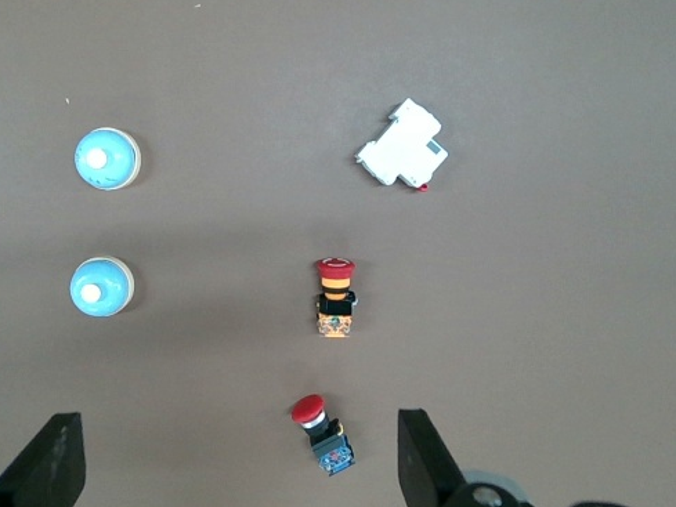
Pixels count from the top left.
- left/right shift for the red-topped button at column 310, row 406: 5.1 centimeters to the right
- the red-topped button at column 310, row 406 approach-axis distance ahead of gripper: 38.3 centimeters
